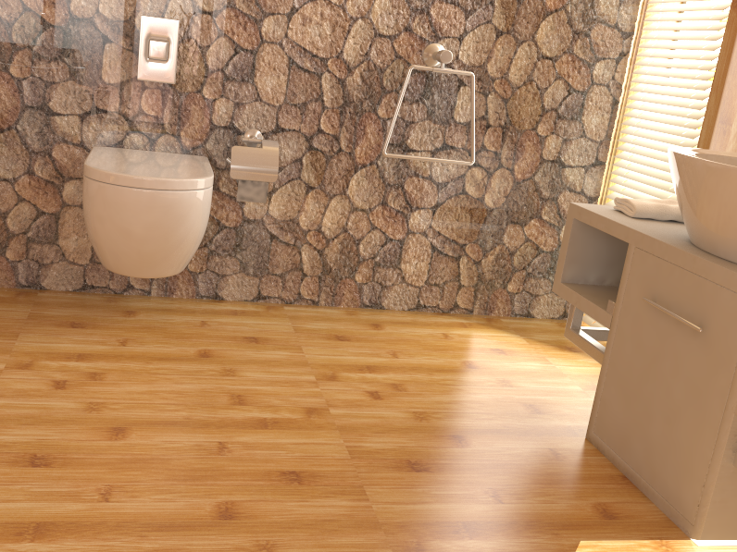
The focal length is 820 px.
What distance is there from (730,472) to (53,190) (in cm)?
209

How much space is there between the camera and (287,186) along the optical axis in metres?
2.80

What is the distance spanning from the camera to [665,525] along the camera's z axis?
182 cm

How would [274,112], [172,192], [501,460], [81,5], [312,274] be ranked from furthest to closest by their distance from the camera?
1. [312,274]
2. [274,112]
3. [81,5]
4. [172,192]
5. [501,460]

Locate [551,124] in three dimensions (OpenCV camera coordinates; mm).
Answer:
(652, -543, 2969)

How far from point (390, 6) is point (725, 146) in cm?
113

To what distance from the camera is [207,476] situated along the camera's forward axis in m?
1.73

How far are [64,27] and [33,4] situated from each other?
108mm

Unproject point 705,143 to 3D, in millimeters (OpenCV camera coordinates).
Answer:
(1038, -408, 2583)

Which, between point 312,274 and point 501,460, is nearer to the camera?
point 501,460

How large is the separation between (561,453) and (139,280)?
1.50m

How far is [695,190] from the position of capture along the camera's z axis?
1.82 m

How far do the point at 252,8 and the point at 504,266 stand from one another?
1.29 metres

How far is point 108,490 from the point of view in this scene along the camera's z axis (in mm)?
1625

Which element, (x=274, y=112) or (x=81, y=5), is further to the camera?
(x=274, y=112)

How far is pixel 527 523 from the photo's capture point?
1.74m

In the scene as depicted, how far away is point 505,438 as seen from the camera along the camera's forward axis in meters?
2.13

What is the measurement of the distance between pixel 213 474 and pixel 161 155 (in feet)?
3.97

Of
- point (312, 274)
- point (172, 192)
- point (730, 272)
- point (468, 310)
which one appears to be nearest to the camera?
point (730, 272)

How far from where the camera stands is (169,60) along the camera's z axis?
2.58m

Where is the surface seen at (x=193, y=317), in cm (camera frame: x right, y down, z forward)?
(-58, 14, 268)

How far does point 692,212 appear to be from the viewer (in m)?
1.87

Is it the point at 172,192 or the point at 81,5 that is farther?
the point at 81,5
